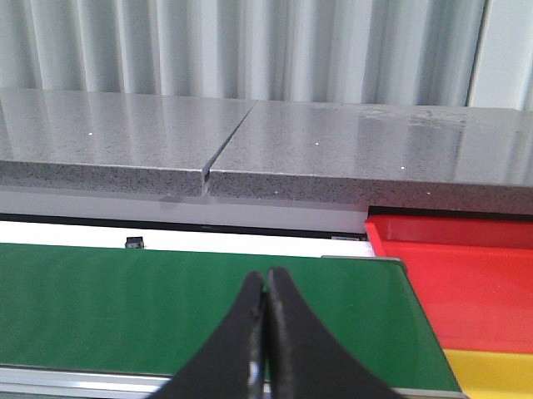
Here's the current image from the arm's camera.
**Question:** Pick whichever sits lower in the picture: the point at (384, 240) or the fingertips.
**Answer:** the fingertips

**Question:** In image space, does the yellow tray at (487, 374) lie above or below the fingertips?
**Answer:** below

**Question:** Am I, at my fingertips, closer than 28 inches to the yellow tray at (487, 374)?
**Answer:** yep

